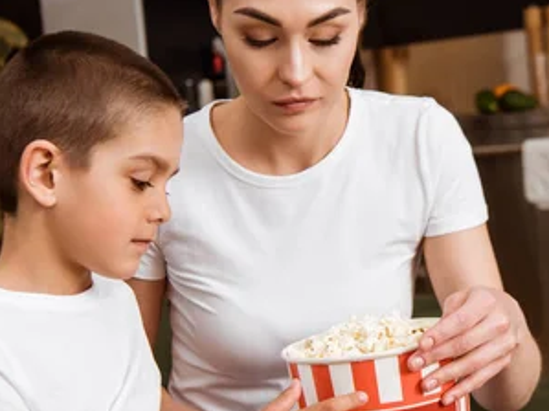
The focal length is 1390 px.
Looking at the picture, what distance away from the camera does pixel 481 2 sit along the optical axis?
5.11 metres

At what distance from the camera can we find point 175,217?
5.13ft

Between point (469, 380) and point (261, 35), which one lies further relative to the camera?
point (261, 35)

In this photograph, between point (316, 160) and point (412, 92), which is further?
point (412, 92)

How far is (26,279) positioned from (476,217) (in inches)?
22.4

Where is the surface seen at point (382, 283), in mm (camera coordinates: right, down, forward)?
(120, 87, 1542)

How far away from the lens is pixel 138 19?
5.86 metres

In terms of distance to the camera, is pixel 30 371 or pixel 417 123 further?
pixel 417 123

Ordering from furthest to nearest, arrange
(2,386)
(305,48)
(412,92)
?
(412,92) → (305,48) → (2,386)

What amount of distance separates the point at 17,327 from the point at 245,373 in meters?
0.40

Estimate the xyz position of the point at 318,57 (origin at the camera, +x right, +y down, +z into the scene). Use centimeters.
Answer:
(5, -15, 145)

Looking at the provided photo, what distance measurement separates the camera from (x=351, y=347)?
1.19 metres

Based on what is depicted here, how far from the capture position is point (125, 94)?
1218 mm

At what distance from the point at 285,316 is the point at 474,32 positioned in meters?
3.79

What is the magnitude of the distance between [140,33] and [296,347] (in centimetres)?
473

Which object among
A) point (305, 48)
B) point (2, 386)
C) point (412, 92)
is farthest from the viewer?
point (412, 92)

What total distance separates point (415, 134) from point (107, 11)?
4560mm

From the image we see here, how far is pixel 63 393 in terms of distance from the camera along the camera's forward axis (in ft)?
3.93

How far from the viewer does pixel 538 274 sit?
434 centimetres

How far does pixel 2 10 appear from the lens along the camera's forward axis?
6688mm

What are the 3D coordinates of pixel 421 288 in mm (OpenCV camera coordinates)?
(492, 280, 4635)

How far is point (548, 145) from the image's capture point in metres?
4.16

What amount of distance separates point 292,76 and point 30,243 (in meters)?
0.35
